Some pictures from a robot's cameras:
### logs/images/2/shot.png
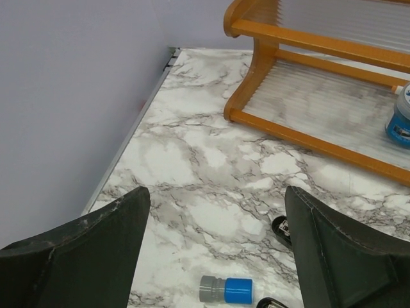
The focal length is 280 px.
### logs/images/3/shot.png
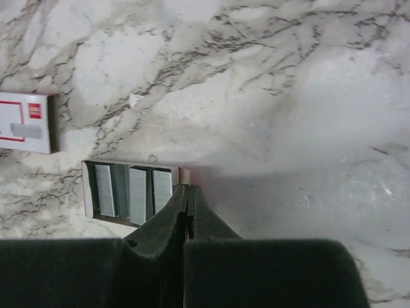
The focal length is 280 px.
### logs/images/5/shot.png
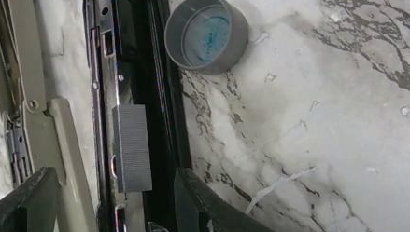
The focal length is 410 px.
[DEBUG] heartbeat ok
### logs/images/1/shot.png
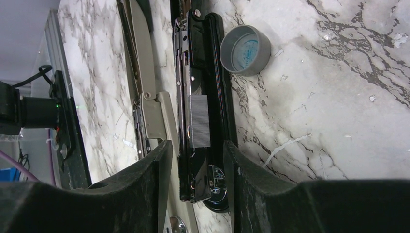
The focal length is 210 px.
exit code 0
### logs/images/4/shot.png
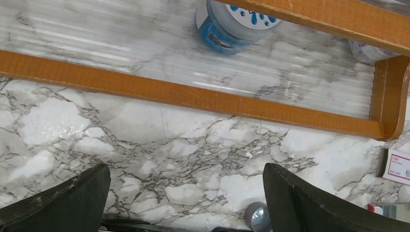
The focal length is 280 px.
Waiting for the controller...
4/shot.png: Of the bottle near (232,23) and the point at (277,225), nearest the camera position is the point at (277,225).
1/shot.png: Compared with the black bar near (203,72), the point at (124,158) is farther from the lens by 11.2 cm.
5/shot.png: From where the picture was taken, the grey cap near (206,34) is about 18.5 cm away.
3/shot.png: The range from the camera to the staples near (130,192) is 16.8 cm.
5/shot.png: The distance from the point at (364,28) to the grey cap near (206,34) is 6.3 cm.
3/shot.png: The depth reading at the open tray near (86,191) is 17.8 cm.
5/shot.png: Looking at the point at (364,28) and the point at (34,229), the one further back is the point at (364,28).
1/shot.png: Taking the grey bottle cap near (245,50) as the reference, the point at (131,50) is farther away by 6.4 cm.
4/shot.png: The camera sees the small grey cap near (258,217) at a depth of 30.5 cm.
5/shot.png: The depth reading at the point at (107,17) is 17.9 cm.
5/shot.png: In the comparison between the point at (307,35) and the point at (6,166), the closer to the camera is the point at (307,35).
